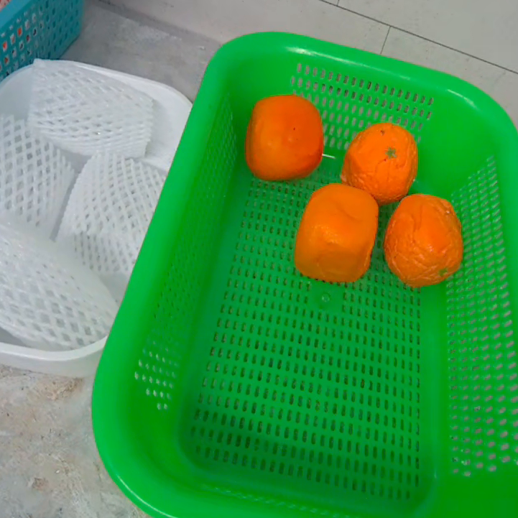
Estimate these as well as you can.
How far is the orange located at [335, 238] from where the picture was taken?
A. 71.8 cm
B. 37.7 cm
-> B. 37.7 cm
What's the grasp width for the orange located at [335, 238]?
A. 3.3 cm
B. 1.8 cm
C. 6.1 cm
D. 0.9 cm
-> C. 6.1 cm
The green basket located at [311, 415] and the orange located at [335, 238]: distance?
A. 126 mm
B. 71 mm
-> A. 126 mm
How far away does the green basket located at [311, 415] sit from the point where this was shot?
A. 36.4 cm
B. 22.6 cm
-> A. 36.4 cm
